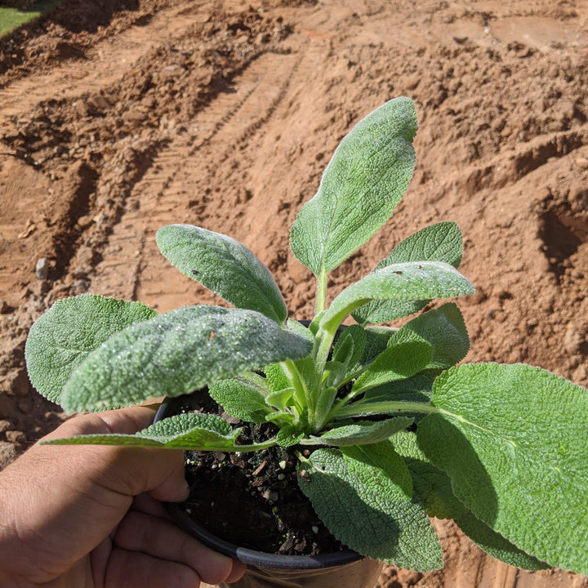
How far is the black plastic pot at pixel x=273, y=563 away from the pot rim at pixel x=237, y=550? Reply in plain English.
Just about 0.022 metres.
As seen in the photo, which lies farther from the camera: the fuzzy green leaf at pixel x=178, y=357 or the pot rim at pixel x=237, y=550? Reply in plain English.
The pot rim is more distant.
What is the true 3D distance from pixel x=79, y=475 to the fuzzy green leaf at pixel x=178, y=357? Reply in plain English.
That's roughly 0.150 metres.
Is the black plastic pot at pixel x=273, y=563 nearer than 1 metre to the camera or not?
Yes.
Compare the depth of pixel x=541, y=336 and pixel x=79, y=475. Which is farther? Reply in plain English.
Pixel x=541, y=336, by depth.
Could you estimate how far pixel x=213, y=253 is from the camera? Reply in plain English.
It's 0.450 metres away.
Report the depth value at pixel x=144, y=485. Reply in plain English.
0.469 metres.
